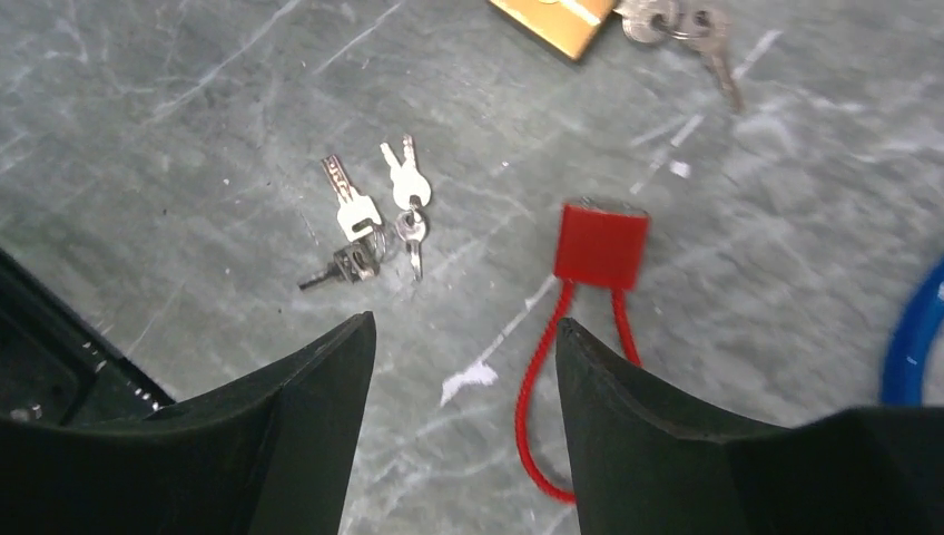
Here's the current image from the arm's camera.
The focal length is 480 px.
Query: If fog creeps into the image from the top edge, which of the small silver key at x=640, y=27 or the thin key at x=411, y=184 is swallowed first?
Result: The small silver key.
Query: Would pulling the small silver key at x=640, y=27 toward the thin key at x=411, y=184 mean dragging it to the right in the image?
Result: No.
Query: Facing the camera, which way do I nudge the thin key at x=411, y=184 so it gets nearer the small silver key at x=640, y=27, my left or right?
Result: Left.
